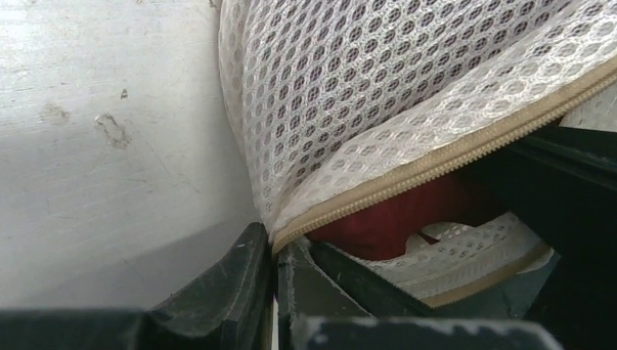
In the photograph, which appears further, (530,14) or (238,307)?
(530,14)

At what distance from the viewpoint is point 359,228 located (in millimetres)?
154

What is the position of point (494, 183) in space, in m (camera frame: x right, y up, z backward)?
(0.067, -0.003, -0.161)

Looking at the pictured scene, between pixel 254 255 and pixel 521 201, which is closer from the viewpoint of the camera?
pixel 254 255

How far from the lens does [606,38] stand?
10.4cm

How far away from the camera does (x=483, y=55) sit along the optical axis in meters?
0.116

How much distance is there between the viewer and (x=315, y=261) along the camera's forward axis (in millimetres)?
121

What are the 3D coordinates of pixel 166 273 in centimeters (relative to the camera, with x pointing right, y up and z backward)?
(-4.9, -3.4, -14.9)

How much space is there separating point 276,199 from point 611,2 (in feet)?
0.313

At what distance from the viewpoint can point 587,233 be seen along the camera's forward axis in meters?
0.148

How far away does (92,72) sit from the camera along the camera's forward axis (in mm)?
127

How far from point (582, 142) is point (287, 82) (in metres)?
0.094

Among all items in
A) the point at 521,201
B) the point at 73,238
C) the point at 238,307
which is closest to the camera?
the point at 238,307

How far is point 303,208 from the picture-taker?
117 mm

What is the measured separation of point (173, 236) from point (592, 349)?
0.138 metres

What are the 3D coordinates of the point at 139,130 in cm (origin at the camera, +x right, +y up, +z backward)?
(-5.3, 1.4, -13.8)

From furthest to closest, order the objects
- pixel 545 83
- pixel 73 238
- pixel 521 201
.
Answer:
pixel 521 201 > pixel 73 238 > pixel 545 83

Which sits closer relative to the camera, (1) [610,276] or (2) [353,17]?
(2) [353,17]

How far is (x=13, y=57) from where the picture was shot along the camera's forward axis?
11.4cm

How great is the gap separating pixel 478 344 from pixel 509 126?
0.283ft

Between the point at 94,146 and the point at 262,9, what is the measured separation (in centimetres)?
6.6

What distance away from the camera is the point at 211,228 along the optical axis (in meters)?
0.158
